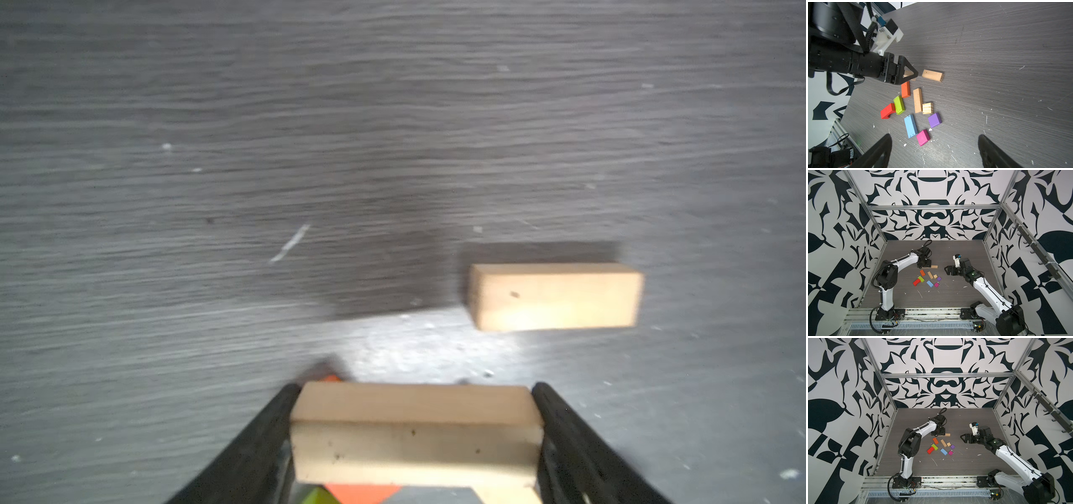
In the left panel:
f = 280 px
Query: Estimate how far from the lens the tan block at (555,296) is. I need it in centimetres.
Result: About 12.3 cm
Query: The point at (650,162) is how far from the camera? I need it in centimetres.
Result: About 13.1 cm
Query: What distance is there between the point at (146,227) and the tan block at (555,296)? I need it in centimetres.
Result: About 17.3 cm
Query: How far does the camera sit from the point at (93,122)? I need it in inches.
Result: About 4.2 in
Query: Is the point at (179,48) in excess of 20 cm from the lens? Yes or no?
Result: No
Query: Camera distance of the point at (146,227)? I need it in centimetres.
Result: About 11.5 cm
